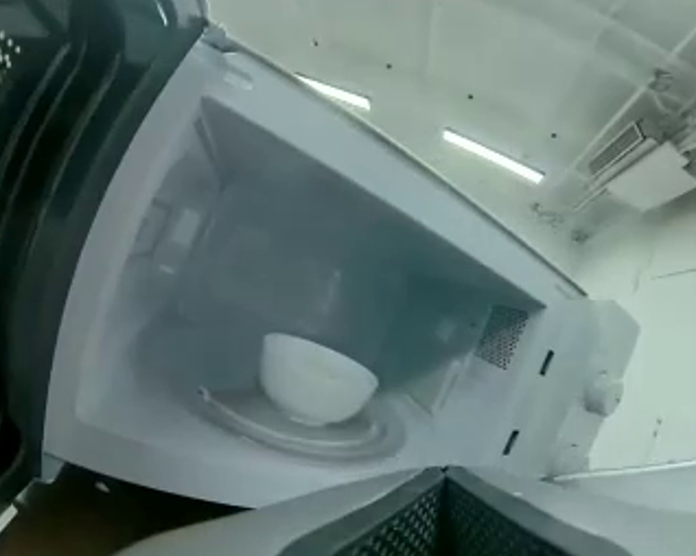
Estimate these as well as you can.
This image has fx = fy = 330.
> Let me know the depth of the point at (x=265, y=434). Give it in metres. Reply in plain English.
0.22 metres or so.
> Depth of the point at (x=659, y=408) from the viewer? Give it in metres. Reply in plain English.
Looks like 1.47 metres.
> Tell me the distance between the camera and the point at (x=268, y=401). Give it in metres. Reply in plain English.
That's 0.26 metres.
> Looking at this photo, what's the depth of the point at (x=611, y=66)? Give it in metres. Reply in plain English.
Approximately 1.77 metres.
> What distance is the point at (x=557, y=44) from the camera at? Give it in metres. Reply in plain English.
Its depth is about 2.03 metres.
> what is distance of the point at (x=642, y=110) to the camera
Give it in metres. Reply in plain English.
Somewhere near 1.82 metres.
> How far is the point at (x=329, y=441) from the point at (x=611, y=66)? Give it in metres. Reply in plain English.
It's about 3.04 metres.
